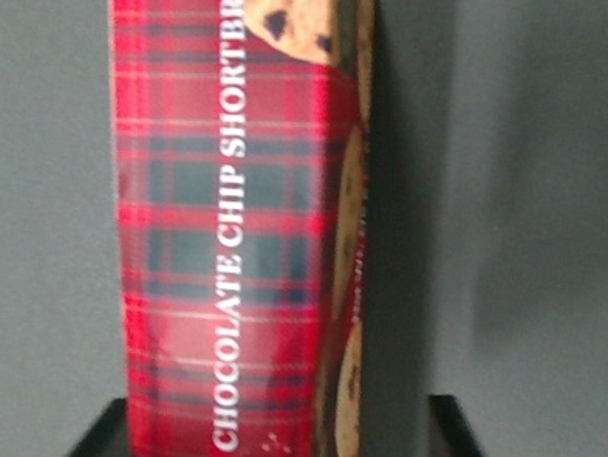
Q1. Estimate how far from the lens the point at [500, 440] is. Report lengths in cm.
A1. Around 19.8 cm

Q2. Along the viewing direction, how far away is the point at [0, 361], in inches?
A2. Around 8.6 in

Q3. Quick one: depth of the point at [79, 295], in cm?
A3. Around 21.0 cm

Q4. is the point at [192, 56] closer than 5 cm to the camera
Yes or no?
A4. No

